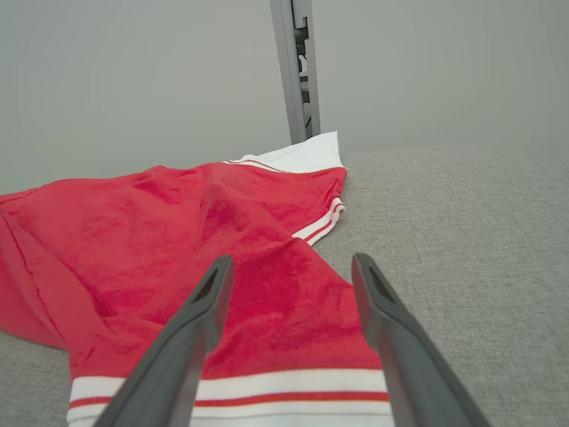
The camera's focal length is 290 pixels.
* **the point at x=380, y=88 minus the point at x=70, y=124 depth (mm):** -111
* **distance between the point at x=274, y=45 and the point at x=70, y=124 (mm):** 509
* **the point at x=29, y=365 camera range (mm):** 158
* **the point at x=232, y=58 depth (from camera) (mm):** 586
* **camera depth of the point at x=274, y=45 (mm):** 567
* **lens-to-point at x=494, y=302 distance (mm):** 152
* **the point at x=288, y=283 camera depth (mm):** 147
